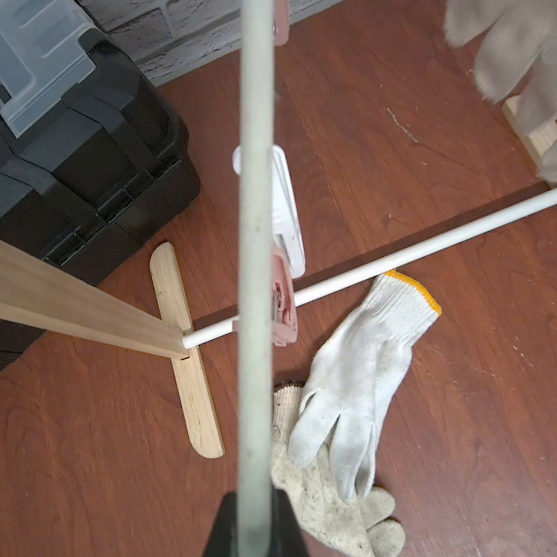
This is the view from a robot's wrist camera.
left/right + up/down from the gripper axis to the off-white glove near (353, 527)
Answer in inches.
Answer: right by 3.4 inches / down by 9.8 inches
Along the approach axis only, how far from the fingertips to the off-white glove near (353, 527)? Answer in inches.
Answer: about 6.0 inches
